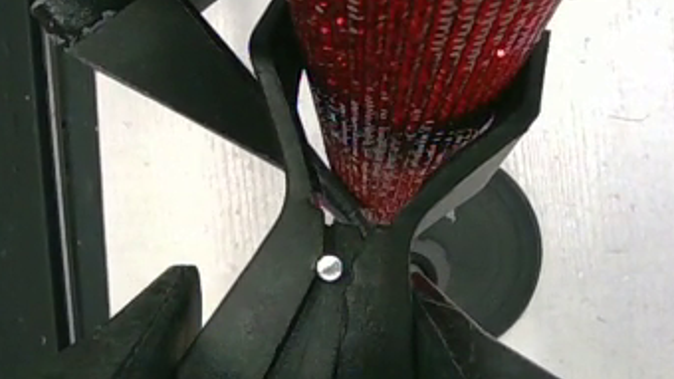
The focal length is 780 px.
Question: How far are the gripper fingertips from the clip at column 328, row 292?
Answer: Estimated at 2.1 cm.

